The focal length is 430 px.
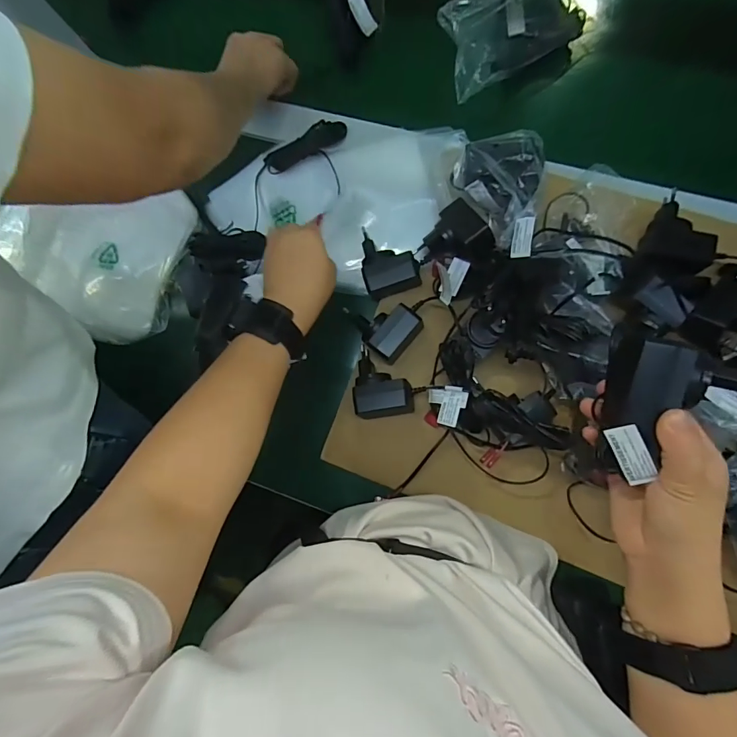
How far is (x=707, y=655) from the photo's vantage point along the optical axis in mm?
255

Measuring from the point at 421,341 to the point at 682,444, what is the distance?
277mm

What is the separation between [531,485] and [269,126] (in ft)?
1.69

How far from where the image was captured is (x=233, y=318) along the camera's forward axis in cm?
37.9

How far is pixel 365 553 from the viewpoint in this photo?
289 millimetres

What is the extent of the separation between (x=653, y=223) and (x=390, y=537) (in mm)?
412

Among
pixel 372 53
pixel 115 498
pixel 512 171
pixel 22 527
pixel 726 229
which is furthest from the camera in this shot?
pixel 372 53

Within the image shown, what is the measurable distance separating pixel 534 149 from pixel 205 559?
0.48 meters

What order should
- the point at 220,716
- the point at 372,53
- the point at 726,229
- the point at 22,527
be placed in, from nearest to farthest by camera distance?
1. the point at 220,716
2. the point at 22,527
3. the point at 726,229
4. the point at 372,53

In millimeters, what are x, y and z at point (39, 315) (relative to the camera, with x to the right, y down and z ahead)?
(-272, -44, 358)

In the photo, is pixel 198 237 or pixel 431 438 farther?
pixel 198 237

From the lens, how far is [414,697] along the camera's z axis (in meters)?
0.16

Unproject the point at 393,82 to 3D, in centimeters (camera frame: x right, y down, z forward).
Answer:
(3.4, -37.9, 57.3)

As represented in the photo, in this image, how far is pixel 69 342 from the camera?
392 mm

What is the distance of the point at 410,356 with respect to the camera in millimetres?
487

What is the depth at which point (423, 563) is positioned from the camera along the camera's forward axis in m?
0.29

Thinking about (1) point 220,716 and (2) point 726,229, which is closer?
(1) point 220,716

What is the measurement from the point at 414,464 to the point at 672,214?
0.37 metres

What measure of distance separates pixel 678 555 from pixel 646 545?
0.060ft

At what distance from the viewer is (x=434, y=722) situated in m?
0.15

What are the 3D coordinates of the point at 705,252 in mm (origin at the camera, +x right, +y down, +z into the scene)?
(332, -114, 426)

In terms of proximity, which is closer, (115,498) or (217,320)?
(115,498)

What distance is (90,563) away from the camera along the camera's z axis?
9.45 inches
